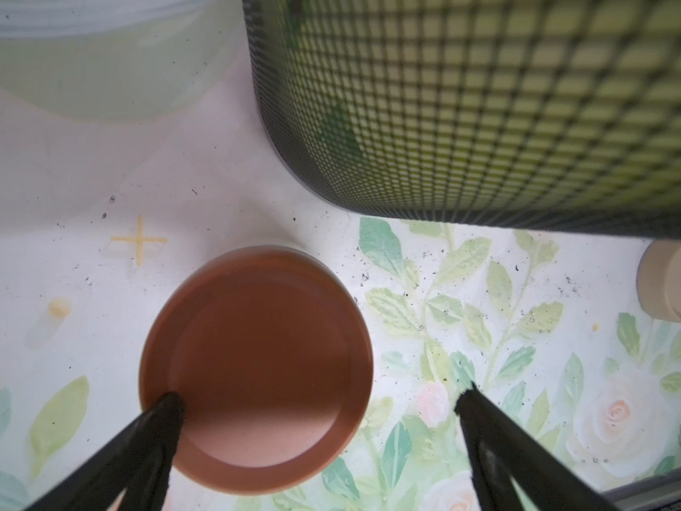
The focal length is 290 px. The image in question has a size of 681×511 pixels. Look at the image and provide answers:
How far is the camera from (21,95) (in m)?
0.161

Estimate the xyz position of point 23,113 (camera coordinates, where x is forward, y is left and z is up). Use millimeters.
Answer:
(161, 194, 81)

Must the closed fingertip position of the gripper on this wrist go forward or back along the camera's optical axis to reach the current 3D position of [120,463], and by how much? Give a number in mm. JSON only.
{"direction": "back", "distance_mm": 31}

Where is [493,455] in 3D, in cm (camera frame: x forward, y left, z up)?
(8.5, -4.3, -5.3)

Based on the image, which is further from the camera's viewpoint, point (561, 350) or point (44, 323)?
point (561, 350)

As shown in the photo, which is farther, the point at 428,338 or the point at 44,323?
the point at 428,338

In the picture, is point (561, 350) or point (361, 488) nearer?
point (361, 488)

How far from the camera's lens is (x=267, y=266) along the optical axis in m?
0.093

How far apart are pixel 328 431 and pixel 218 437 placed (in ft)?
0.125

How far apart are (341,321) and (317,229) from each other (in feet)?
0.400

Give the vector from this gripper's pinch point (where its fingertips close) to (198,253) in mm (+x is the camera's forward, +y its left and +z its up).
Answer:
(98, 94, 49)

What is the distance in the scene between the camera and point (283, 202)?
20.8cm

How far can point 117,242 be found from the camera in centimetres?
18.0

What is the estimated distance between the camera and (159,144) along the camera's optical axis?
0.183m

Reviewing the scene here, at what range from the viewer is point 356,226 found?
0.737 feet

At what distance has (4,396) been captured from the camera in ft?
0.555

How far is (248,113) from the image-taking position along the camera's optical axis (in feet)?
0.645

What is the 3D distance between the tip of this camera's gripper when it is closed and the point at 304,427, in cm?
1.4

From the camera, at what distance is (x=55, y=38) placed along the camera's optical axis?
163 mm

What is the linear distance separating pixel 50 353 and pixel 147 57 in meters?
0.190

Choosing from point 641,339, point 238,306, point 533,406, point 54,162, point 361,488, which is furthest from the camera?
point 641,339

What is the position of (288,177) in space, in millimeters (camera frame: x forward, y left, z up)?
(207, 39, 54)

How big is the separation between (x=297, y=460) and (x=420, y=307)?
166 millimetres

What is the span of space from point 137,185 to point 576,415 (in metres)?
0.433

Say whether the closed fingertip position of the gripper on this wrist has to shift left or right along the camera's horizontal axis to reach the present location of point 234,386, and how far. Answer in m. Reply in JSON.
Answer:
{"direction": "left", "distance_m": 0.030}

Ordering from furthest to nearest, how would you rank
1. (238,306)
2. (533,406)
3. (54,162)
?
1. (533,406)
2. (54,162)
3. (238,306)
